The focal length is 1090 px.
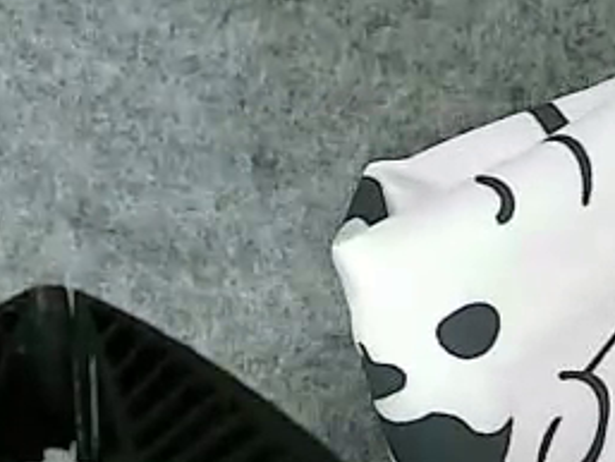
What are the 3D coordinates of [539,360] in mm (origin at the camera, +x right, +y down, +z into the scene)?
(40, 22, 204)

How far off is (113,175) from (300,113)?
1.47 inches

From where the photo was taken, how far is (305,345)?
0.704ft

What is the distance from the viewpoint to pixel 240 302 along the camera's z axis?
0.692 ft

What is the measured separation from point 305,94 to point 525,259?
49 millimetres

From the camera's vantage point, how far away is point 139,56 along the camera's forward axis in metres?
0.200

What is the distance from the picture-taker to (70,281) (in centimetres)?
20.4

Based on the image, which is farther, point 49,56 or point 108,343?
point 49,56

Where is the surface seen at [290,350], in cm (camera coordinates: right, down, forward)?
(-0.3, 2.3, 21.4)

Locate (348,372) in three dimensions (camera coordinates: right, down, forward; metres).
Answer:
(0.007, 0.027, 0.217)

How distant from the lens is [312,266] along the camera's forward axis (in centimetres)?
21.3

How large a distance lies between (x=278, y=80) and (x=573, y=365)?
2.84 inches

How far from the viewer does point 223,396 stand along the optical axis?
4.45 inches

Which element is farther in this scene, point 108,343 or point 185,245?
point 185,245

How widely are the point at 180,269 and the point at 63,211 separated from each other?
0.025 m

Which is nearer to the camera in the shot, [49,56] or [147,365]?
[147,365]

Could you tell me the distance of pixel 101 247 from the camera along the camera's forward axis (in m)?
0.204

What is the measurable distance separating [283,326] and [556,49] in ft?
0.241

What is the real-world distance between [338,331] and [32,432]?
0.101 m

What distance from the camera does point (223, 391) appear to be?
11.4cm

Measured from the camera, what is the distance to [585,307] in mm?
204
